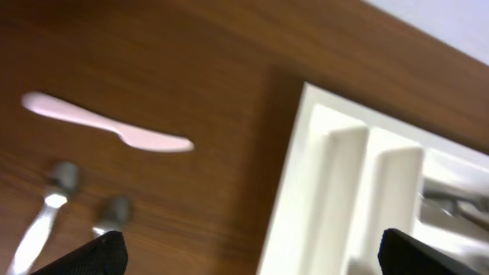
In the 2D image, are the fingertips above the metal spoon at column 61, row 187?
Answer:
no
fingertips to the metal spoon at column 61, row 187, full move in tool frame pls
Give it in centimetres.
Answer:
left: 20.2 / down: 8.6 / forward: 16.1
